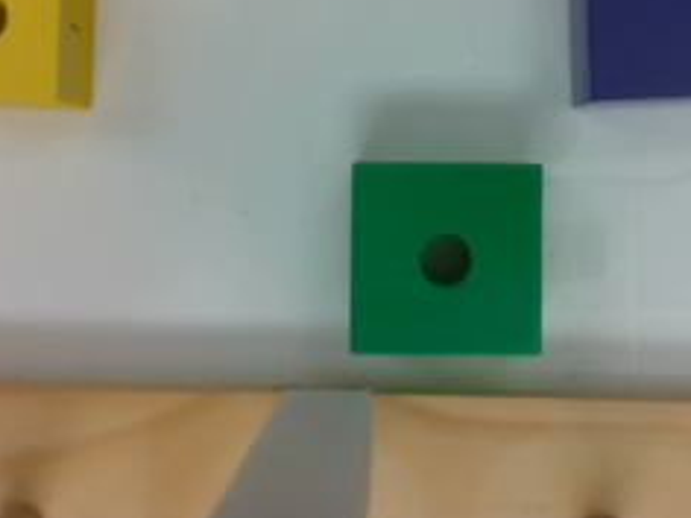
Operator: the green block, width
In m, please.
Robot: 0.056
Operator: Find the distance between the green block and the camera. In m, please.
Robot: 0.274
